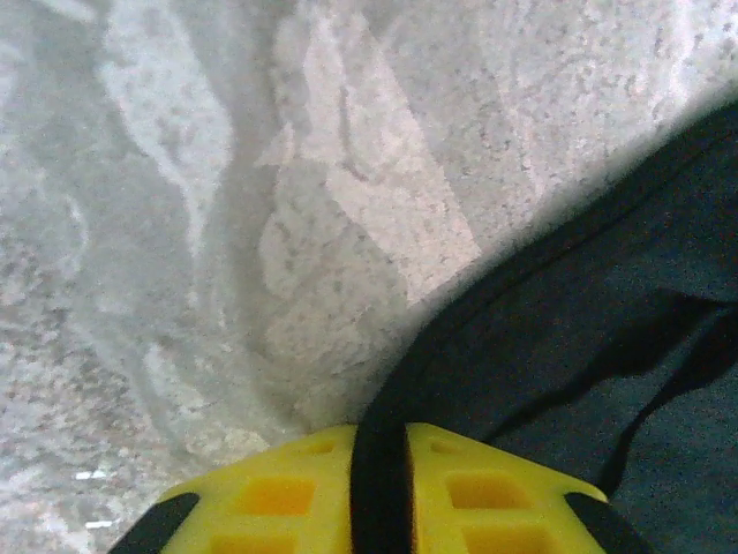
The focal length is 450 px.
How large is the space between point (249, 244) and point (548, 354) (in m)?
0.063

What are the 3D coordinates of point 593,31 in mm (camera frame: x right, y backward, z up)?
(34, -70, 38)

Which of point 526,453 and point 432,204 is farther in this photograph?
point 526,453

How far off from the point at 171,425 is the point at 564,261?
0.074 meters

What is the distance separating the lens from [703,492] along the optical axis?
13.9cm

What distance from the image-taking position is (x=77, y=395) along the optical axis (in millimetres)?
67

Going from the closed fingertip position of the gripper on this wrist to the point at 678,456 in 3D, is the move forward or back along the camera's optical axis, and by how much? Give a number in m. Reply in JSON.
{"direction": "forward", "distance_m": 0.031}

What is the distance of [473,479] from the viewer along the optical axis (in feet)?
0.231

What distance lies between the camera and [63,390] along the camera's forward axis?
0.216ft

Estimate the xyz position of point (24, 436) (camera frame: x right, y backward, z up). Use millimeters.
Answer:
(-52, -67, -24)

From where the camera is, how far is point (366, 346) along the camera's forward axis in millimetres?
81

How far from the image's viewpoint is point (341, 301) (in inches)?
2.97

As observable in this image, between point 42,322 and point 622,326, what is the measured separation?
0.102 metres

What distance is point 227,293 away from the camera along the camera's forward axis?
68 mm

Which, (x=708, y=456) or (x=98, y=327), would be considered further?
(x=708, y=456)

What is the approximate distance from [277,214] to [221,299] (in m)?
0.016

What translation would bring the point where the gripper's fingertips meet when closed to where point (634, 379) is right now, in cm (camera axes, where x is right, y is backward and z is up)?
(5.7, -0.8, 1.2)

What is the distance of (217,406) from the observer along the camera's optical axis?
0.076m

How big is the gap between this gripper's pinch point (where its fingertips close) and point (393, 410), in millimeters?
14

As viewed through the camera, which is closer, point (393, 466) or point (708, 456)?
point (393, 466)

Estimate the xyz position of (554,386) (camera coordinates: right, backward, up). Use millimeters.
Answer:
(38, -97, -23)

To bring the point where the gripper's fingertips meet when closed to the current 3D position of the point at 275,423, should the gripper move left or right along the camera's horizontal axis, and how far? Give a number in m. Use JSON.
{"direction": "left", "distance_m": 0.019}

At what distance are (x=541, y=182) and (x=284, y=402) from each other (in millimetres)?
60

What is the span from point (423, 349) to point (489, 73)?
0.154 ft

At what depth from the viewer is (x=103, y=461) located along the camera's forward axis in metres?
0.073

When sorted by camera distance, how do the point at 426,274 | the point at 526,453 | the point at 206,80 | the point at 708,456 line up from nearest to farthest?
1. the point at 206,80
2. the point at 426,274
3. the point at 526,453
4. the point at 708,456

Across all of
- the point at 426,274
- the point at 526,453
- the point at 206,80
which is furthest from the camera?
the point at 526,453
